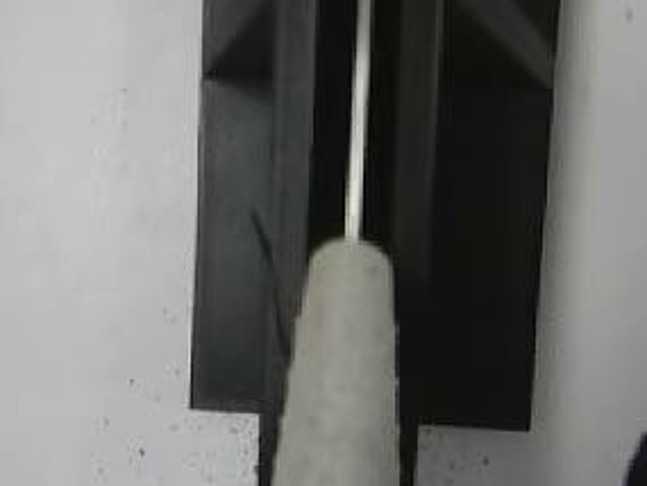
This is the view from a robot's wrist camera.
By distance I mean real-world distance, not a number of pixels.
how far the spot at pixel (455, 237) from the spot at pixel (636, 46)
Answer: roughly 0.058m
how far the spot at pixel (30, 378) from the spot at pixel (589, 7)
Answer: roughly 0.154m
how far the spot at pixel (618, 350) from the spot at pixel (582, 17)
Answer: roughly 0.076m
